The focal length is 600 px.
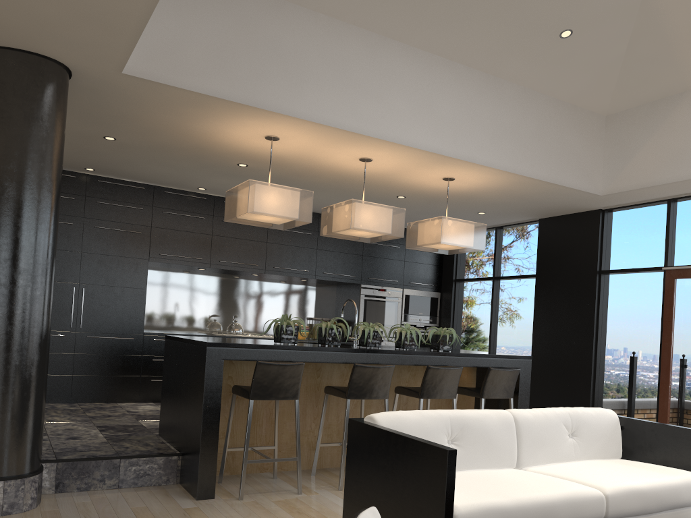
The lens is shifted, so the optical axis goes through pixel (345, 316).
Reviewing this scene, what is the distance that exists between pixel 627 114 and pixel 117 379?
19.8 feet

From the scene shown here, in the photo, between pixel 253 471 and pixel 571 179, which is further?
pixel 571 179

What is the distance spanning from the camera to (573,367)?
22.5 feet

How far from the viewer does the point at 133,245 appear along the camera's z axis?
266 inches

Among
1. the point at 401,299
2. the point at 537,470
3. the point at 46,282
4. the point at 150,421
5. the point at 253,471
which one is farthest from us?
the point at 401,299

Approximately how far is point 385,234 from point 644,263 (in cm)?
305

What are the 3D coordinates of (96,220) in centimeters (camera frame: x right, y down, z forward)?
(-275, -105, 657)

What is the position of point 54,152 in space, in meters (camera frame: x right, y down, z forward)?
(-1.79, -1.00, 3.65)

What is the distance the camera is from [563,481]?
304cm

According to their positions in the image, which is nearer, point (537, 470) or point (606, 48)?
point (537, 470)

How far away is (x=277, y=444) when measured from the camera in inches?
194

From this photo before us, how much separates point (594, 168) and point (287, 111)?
340 centimetres

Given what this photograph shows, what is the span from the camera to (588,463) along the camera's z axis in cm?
359

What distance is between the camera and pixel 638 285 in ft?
20.8

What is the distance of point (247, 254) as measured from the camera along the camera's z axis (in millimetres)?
7440

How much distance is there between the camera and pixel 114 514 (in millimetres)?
3619

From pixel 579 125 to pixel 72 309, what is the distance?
5589 mm

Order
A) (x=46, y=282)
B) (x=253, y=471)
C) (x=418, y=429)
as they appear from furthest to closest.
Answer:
(x=253, y=471), (x=46, y=282), (x=418, y=429)

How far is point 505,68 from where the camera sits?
5235mm

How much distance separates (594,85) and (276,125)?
312 cm

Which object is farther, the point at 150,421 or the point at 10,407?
the point at 150,421

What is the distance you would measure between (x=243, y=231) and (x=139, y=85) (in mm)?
3496

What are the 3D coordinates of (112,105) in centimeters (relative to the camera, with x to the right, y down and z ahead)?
(-170, -154, 434)
